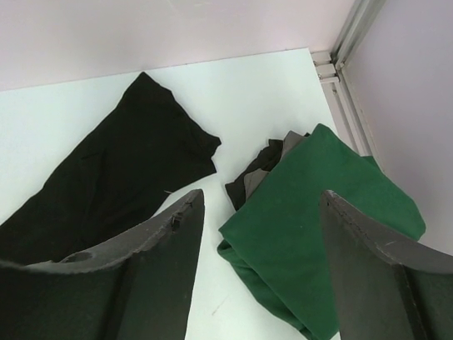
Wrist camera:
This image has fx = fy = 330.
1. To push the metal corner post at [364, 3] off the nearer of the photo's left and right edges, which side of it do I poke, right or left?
Left
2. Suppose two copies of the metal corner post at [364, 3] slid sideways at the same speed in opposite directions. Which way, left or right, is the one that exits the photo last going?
Left
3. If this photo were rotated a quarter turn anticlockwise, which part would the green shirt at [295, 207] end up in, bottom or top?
Top
